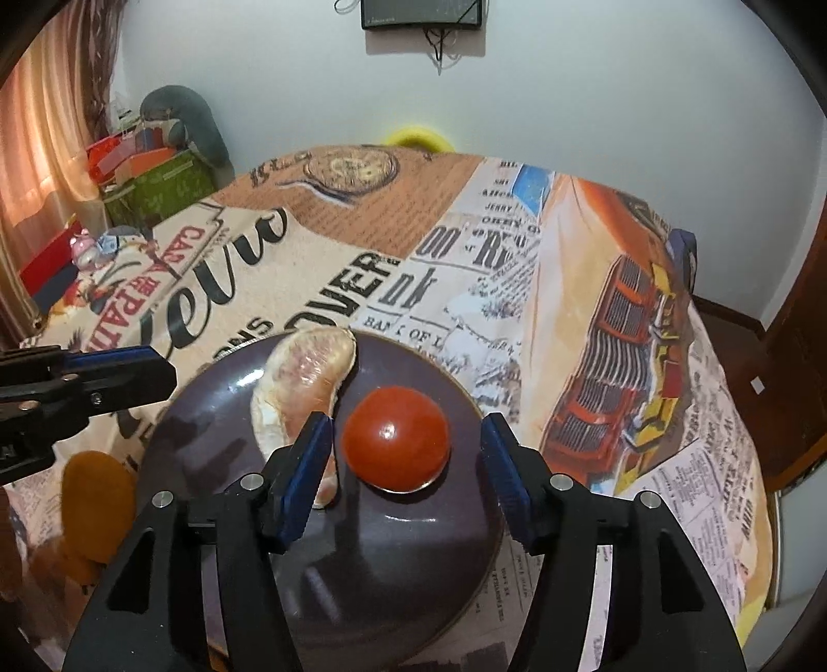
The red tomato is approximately 0.05 metres in width.
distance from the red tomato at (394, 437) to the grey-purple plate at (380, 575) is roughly 0.07 metres
